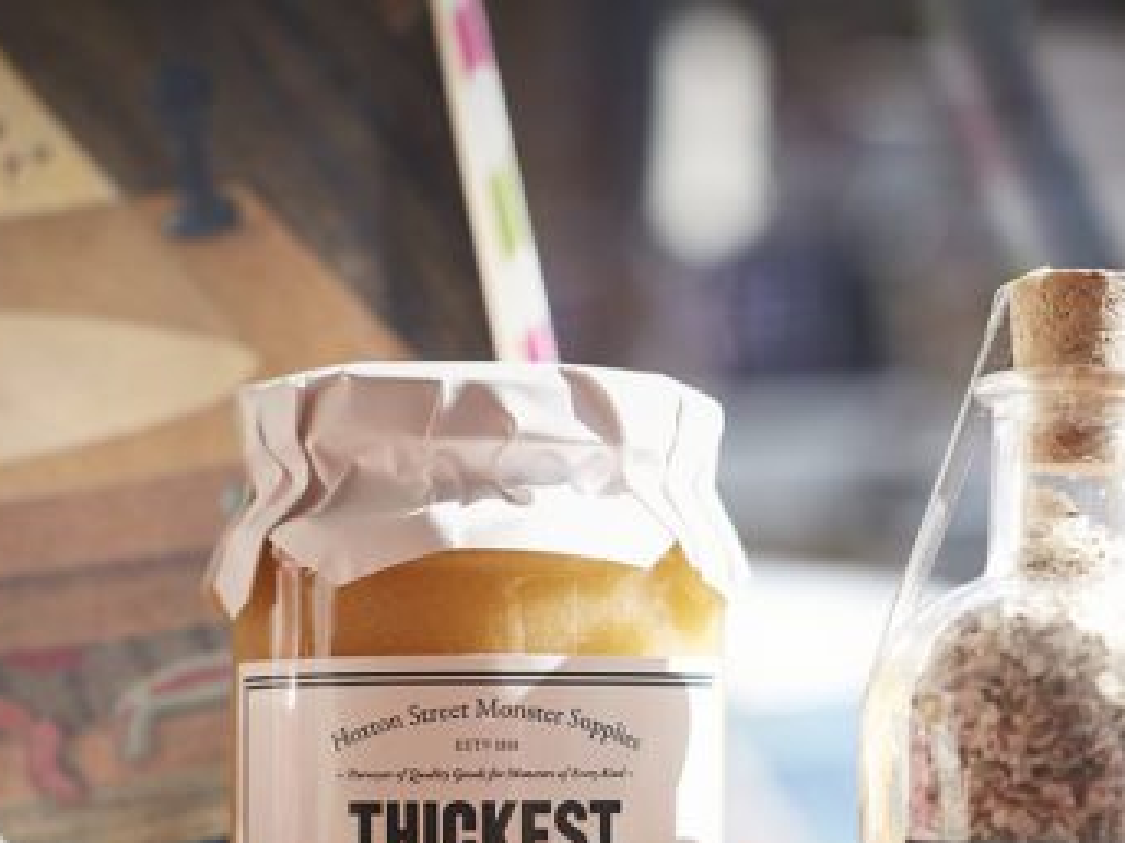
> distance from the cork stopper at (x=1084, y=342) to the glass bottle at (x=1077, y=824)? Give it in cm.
8.1 cm
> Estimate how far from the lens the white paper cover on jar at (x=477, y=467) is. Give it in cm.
54.6 cm
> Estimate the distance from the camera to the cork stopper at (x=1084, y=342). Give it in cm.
54.9 cm
